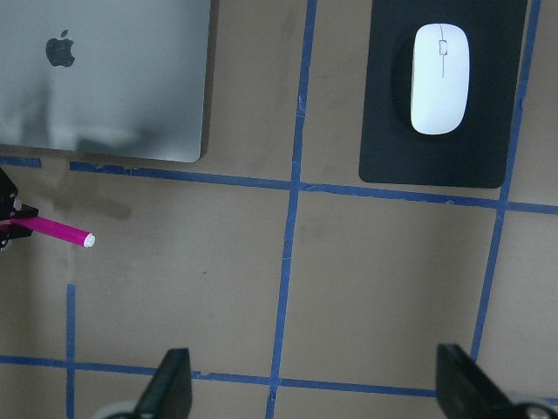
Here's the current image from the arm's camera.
Roughly how long would you say the mouse at column 440, row 51 is (inches)? Tell me briefly.
Answer:
Best guess, 4.5 inches.
Grasp planning: width of the mouse at column 440, row 51 (inches)? Tell me briefly.
Answer:
About 2.3 inches across.
